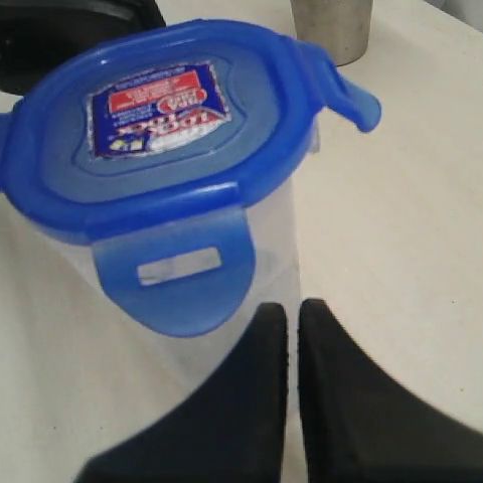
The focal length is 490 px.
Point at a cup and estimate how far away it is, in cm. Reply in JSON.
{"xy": [332, 25], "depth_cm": 41.9}
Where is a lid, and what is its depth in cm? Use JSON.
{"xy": [152, 120], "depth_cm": 13.4}
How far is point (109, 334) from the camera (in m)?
0.29
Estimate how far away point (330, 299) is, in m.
0.29
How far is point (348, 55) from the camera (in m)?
0.44
